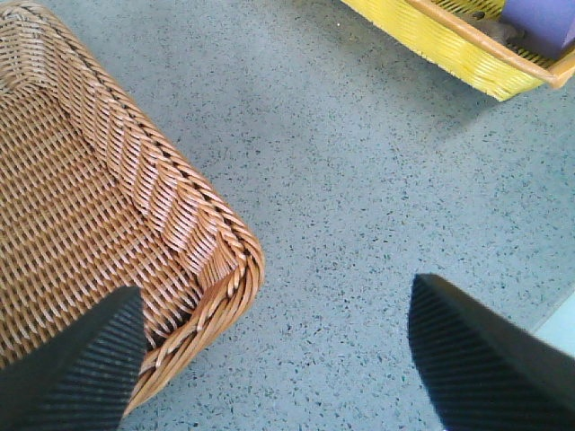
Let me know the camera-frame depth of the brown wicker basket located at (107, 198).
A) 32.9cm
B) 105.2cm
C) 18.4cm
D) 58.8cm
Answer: A) 32.9cm
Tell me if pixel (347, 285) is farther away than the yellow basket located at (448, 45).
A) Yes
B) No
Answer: B) No
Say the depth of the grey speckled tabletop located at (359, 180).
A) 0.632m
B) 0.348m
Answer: B) 0.348m
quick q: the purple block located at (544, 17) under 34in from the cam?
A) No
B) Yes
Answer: B) Yes
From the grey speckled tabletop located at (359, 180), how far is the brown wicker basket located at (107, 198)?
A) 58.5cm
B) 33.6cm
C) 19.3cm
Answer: C) 19.3cm
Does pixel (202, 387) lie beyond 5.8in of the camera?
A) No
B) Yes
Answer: B) Yes
